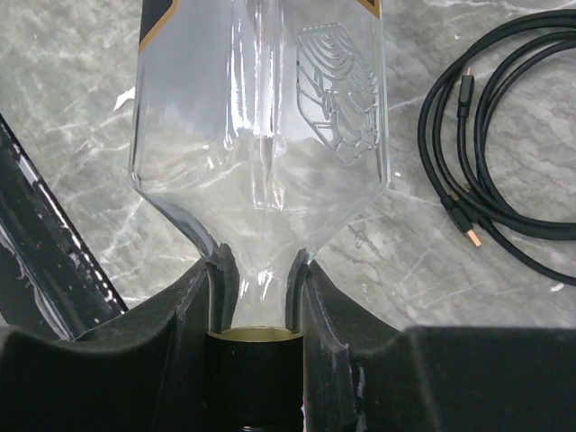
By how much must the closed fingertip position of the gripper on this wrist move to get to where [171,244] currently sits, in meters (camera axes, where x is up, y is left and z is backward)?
(-0.007, 0.090, -0.187)

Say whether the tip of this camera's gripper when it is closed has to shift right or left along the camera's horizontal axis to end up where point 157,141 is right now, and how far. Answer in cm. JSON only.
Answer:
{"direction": "left", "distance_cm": 3.0}

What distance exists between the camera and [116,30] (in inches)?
13.94

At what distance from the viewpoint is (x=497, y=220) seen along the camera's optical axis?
10.32 inches

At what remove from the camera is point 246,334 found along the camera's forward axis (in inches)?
4.52

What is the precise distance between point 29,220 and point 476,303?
1.320 ft

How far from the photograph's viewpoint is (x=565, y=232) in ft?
0.814

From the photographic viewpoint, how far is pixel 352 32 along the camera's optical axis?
0.417 feet

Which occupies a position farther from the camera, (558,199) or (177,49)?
(558,199)

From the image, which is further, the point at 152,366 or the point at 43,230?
the point at 43,230

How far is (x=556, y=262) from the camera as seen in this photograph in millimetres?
266

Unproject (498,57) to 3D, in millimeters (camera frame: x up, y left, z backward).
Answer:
(111, -147, -276)

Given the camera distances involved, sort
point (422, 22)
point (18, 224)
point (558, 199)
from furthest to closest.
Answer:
point (18, 224)
point (422, 22)
point (558, 199)

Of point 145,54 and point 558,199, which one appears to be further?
point 558,199

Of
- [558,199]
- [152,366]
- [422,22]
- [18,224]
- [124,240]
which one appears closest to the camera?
[152,366]

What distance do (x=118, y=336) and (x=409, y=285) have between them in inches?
9.87

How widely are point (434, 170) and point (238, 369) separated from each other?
21.7cm

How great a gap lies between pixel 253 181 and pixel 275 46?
0.137 feet

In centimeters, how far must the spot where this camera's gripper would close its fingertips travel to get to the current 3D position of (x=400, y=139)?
18.7

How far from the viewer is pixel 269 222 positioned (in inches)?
4.80

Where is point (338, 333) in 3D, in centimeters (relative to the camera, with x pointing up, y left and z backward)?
(-2.2, -1.0, -7.5)

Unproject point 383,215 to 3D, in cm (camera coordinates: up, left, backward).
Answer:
(0.0, -7.1, -29.4)

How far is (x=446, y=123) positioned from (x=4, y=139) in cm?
41.5

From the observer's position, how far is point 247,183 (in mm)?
120

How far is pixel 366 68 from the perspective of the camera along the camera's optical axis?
0.129m

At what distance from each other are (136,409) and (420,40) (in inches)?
11.97

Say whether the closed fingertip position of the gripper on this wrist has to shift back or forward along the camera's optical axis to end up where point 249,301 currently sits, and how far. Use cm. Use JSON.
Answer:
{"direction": "back", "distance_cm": 2.9}
